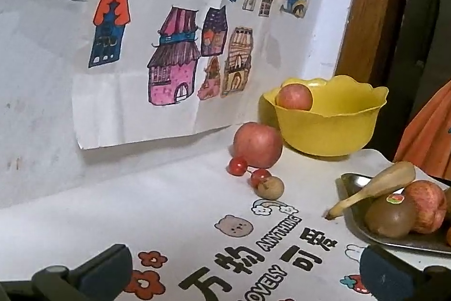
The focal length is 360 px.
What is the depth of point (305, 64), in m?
0.780
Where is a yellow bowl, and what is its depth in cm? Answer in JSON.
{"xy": [340, 121], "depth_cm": 53.8}
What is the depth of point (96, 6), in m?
0.273
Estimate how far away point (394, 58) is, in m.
0.896
